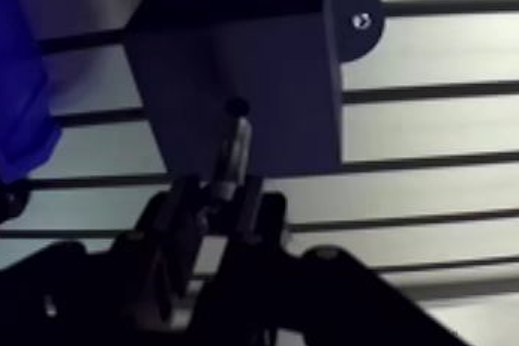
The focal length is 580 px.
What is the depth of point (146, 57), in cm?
20.2
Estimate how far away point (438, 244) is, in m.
0.377
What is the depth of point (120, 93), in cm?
30.0
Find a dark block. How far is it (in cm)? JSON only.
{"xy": [230, 29], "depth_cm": 19.5}
